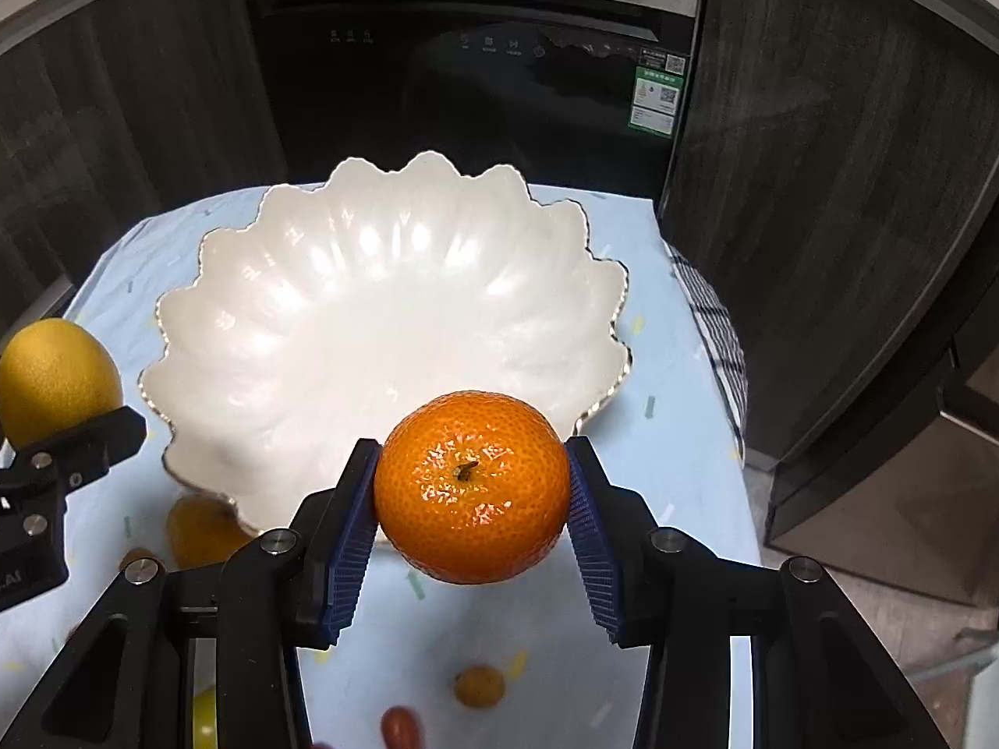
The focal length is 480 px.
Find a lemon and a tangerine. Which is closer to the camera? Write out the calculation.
Lemon: pixel (58, 379), depth ≈ 11.3 cm
Tangerine: pixel (470, 481), depth ≈ 9.2 cm
Depths: 9.2 < 11.3
Answer: tangerine
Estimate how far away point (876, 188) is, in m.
0.313
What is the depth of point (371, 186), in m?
0.353
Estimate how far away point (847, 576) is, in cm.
55.0
